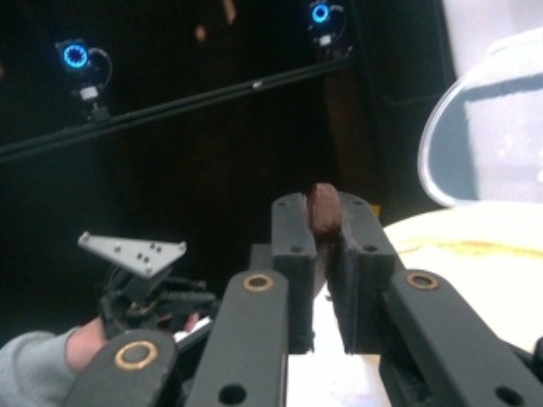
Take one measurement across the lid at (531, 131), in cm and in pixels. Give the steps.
True size: about 12.1 cm
Opposite edges: (529, 202), (535, 44)
Size in the image = sqrt((535 - 529)^2 + (202 - 44)^2) = 158 px
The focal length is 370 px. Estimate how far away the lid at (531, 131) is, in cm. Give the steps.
Distance = focal length * true size / size in the image = 370 * 12.1 / 158 = 28.3 cm
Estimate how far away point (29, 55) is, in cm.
101.5
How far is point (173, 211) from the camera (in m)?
1.286
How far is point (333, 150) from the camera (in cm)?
160.1
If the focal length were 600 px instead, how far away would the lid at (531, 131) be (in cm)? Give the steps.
Distance = focal length * true size / size in the image = 600 * 12.1 / 158 = 45.9 cm
